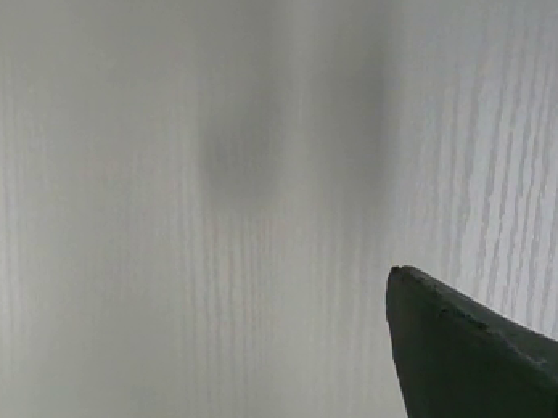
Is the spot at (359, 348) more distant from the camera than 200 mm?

Yes.

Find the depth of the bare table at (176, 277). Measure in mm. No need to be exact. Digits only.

272

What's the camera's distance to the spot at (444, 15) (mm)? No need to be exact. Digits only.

241

